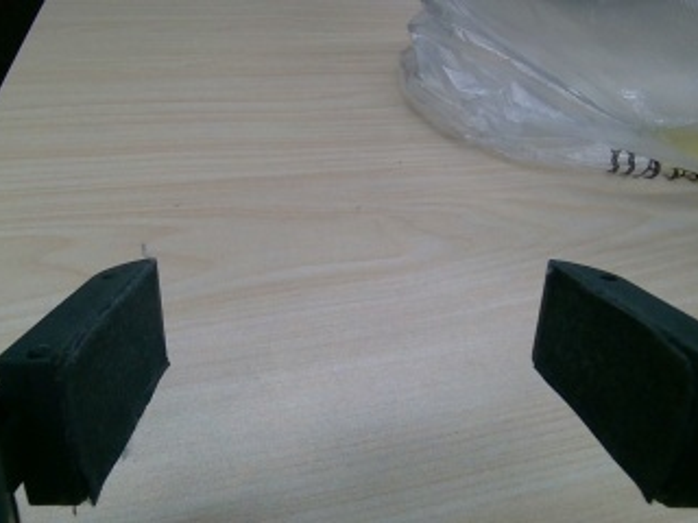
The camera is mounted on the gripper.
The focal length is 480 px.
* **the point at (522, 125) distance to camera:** 25.4 cm
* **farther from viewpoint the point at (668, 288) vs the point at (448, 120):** The point at (448, 120)
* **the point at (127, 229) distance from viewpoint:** 18.2 cm
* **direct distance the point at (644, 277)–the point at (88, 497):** 21.2 cm
